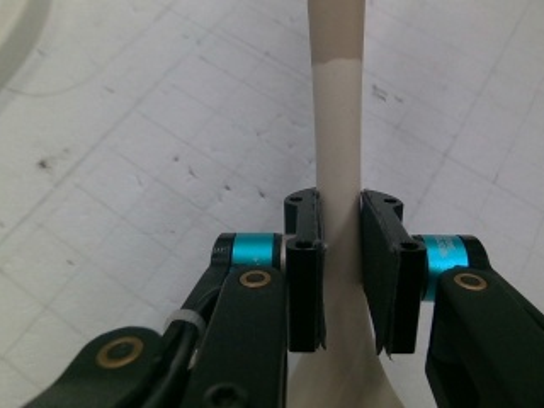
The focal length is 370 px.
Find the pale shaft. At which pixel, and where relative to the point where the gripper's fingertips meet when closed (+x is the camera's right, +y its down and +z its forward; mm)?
(339, 170), offset (-3, -16, -22)

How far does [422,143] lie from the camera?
6.25 inches

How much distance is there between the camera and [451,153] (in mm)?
157

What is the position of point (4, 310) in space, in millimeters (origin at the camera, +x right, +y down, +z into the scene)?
(-94, 37, 138)

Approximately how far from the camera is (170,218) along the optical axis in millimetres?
149

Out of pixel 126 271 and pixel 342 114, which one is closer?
pixel 342 114

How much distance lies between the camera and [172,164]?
0.16 metres

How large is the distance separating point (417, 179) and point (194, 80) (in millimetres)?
109

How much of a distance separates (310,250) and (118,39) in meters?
0.16

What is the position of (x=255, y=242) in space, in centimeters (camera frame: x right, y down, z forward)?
(-0.3, 0.8, 8.0)

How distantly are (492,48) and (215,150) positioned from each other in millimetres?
148

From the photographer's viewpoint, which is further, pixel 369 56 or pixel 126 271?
pixel 369 56

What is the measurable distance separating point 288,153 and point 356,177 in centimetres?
7.0

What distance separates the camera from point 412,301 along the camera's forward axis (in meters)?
0.07

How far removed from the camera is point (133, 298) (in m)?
0.14

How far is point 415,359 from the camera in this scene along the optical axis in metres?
0.12

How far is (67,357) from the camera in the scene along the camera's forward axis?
0.13 meters

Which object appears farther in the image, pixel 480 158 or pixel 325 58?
pixel 480 158
